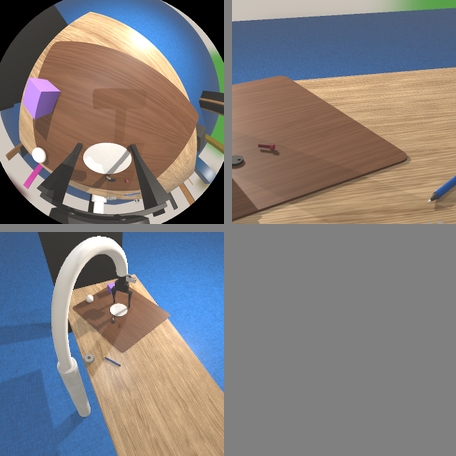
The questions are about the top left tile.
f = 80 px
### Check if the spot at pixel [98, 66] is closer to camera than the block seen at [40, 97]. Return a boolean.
false

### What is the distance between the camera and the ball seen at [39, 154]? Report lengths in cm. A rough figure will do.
10 centimetres

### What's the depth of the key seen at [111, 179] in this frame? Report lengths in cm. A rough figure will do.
15 centimetres

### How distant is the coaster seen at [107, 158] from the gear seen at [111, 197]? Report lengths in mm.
346 millimetres

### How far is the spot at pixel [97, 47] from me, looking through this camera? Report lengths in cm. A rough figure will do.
9 centimetres

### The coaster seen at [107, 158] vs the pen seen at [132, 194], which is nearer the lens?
the coaster

